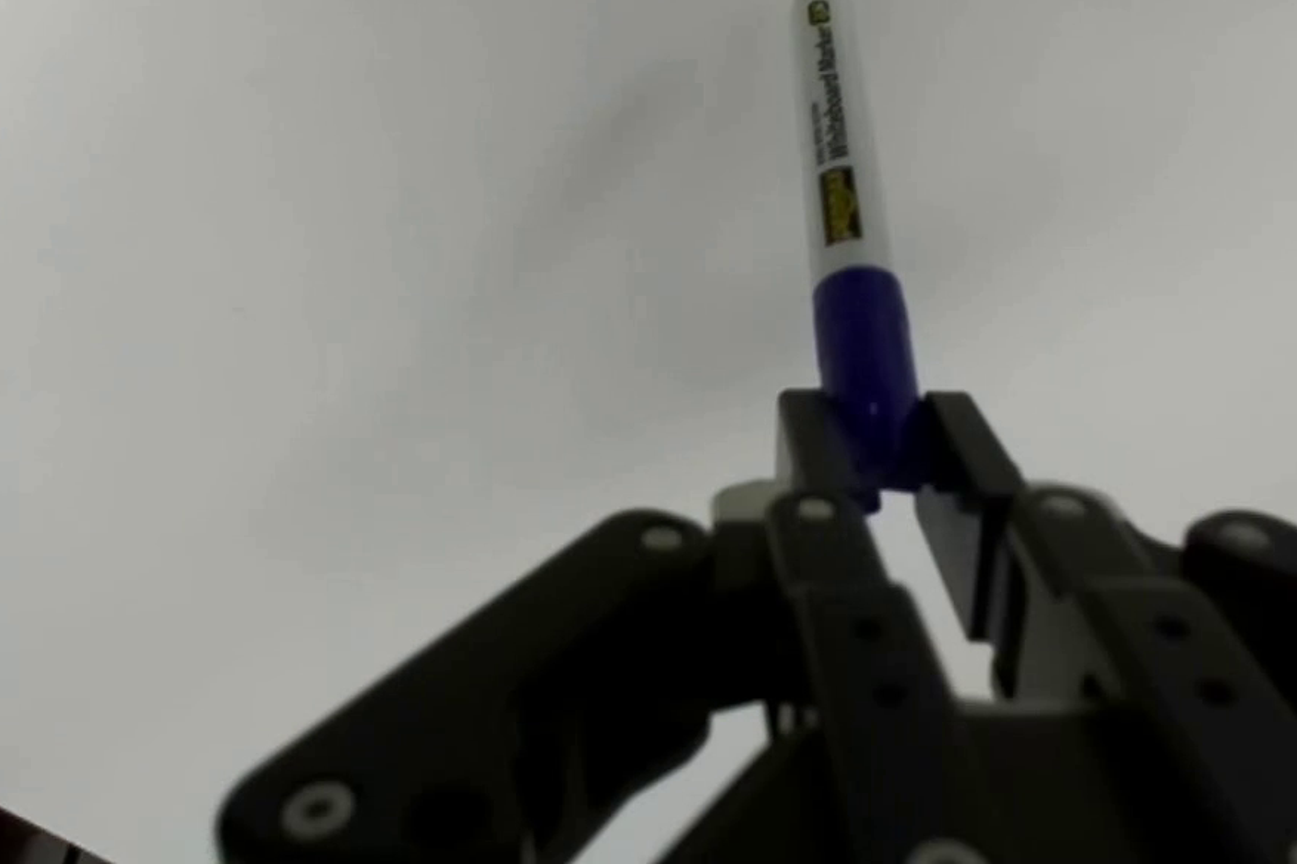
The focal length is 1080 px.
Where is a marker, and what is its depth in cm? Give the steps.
Pixel: (862, 329)
Endpoints: (809, 239), (885, 228)
Size in the image = sqrt((885 - 809)^2 + (239 - 228)^2) = 77 px
True size: about 1.3 cm
Depth = focal length * true size / size in the image = 1080 * 1.3 / 77 = 18.2 cm
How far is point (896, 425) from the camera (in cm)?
16.5
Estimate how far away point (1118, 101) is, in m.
0.327
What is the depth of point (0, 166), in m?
0.323
